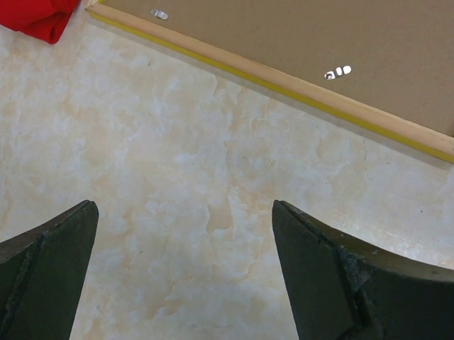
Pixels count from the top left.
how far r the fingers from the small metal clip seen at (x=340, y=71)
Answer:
About 9.4in
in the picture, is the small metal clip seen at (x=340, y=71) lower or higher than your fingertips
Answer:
Higher
